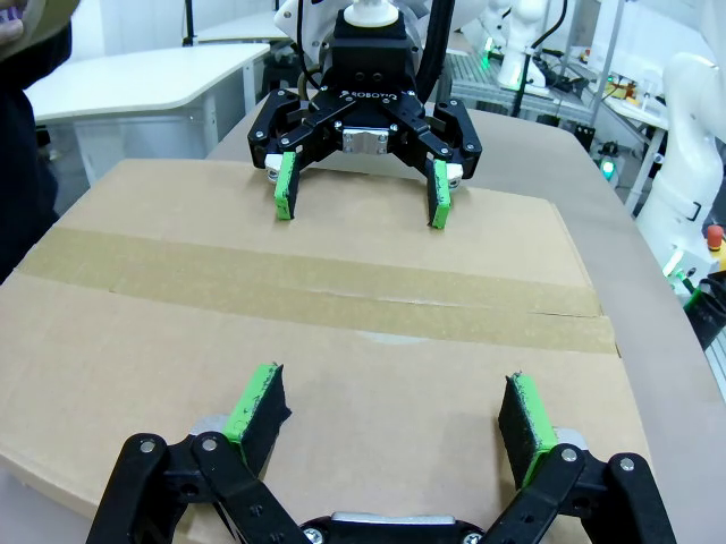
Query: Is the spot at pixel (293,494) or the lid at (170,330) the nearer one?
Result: spot at pixel (293,494)
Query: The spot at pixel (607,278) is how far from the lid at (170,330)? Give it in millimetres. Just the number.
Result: 410
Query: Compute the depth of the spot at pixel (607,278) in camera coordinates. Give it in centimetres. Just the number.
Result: 38.6
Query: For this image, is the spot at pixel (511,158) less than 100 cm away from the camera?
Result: yes
